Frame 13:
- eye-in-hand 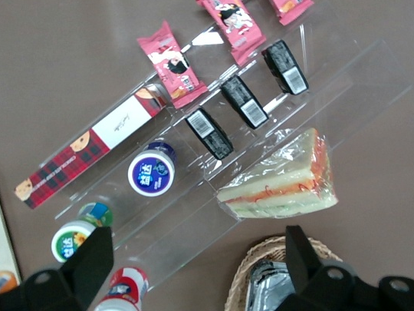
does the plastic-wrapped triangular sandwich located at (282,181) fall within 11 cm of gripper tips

No

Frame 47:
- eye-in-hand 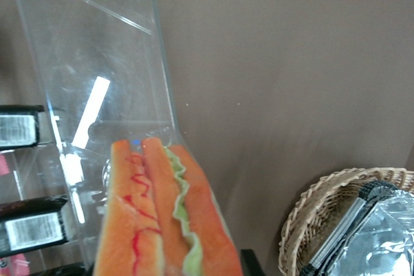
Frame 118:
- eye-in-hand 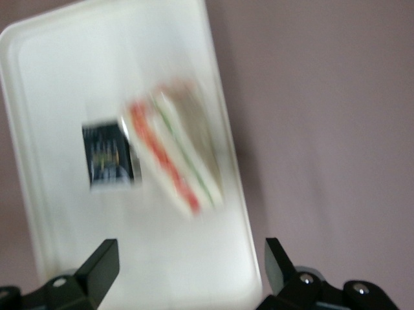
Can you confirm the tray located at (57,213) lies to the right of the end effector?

No

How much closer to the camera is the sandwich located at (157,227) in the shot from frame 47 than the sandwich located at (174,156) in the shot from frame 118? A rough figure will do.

11 cm

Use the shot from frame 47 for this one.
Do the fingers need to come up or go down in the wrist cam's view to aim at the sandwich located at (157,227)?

Up

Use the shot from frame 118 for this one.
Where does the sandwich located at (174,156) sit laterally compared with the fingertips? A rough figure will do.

2 cm left

